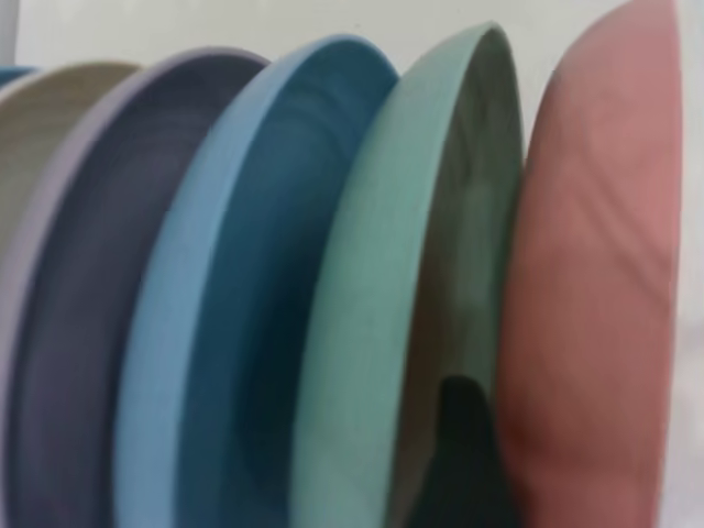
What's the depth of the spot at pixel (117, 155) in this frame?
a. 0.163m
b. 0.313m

a. 0.163m

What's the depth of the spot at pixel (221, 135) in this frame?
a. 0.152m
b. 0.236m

a. 0.152m

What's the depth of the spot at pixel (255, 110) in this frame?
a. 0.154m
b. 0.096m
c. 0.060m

a. 0.154m

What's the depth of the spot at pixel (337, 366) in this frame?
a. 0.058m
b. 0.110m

b. 0.110m

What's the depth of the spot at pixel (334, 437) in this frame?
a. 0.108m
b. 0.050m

a. 0.108m

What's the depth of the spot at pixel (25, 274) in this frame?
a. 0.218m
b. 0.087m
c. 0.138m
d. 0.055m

c. 0.138m

